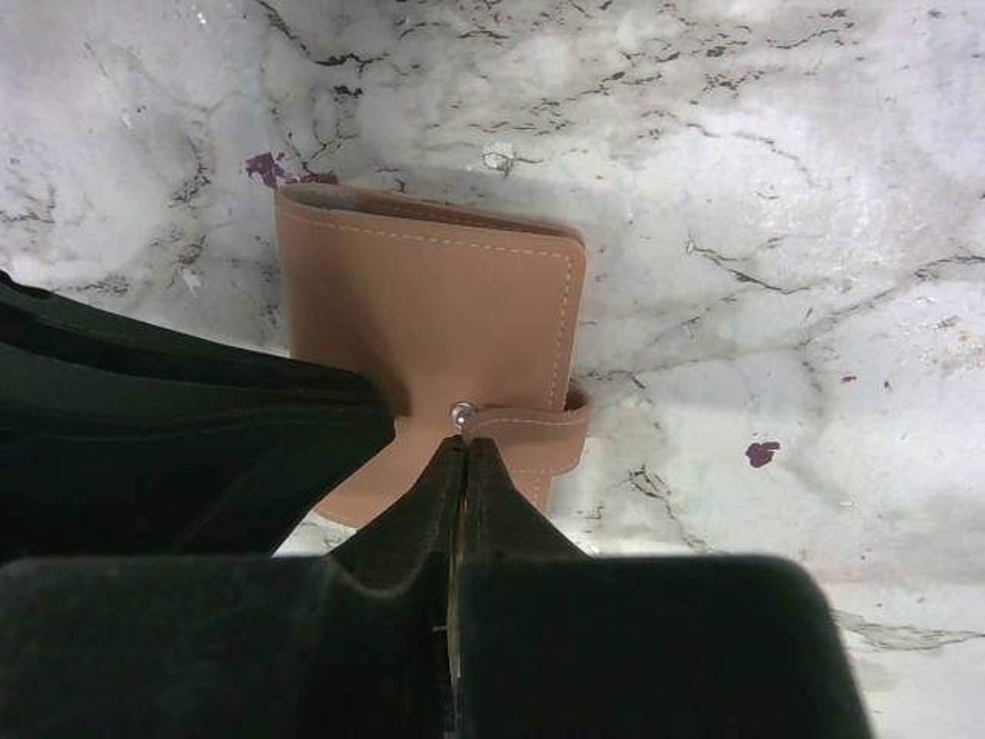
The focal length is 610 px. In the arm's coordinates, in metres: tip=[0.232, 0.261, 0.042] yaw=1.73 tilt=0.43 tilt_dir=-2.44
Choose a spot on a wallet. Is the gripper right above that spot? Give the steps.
Wallet: at (447, 304)
Spot straight below the gripper: (481, 435)
Error right in the image ≈ -0.008 m
Error up in the image ≈ 0.035 m
Image right, in the arm's axes = (cos(yaw), sin(yaw)) = (cos(1.73), sin(1.73)) = (-0.159, 0.987)
Image up, in the arm's axes = (-sin(yaw), cos(yaw)) = (-0.987, -0.159)
Move = error right * image right + error up * image up = -0.008 * (-0.159, 0.987) + 0.035 * (-0.987, -0.159) = (-0.033, -0.013) m
Goal = tip + move = (0.232, 0.261) + (-0.033, -0.013) = (0.199, 0.248) m
Length of the move = sqrt((-0.033)^2 + (-0.013)^2) = 0.035 m
Lined up (within 0.02 m)? 0.035 >= 0.02, so no
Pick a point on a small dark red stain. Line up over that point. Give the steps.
Small dark red stain: at (761, 453)
Spot straight below the gripper: (481, 435)
Error right in the image ≈ 0.073 m
Error up in the image ≈ -0.012 m
Image right, in the arm's axes = (cos(yaw), sin(yaw)) = (cos(1.73), sin(1.73)) = (-0.159, 0.987)
Image up, in the arm's axes = (-sin(yaw), cos(yaw)) = (-0.987, -0.159)
Move = error right * image right + error up * image up = 0.073 * (-0.159, 0.987) + (-0.012) * (-0.987, -0.159) = (0.000, 0.074) m
Goal = tip + move = (0.232, 0.261) + (0.000, 0.074) = (0.232, 0.335) m
Length of the move = sqrt(0.000^2 + 0.074^2) = 0.074 m
Lined up before the move (within 0.02 m)? 0.074 >= 0.02, so no
